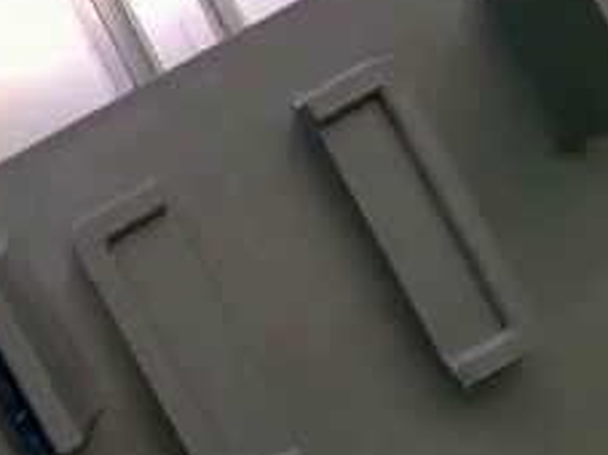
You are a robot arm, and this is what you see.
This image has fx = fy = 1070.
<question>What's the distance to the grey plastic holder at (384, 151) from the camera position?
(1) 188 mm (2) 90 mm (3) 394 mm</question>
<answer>1</answer>
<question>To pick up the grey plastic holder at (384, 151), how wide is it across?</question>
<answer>18 mm</answer>
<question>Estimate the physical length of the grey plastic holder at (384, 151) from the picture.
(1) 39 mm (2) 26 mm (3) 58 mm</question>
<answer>3</answer>
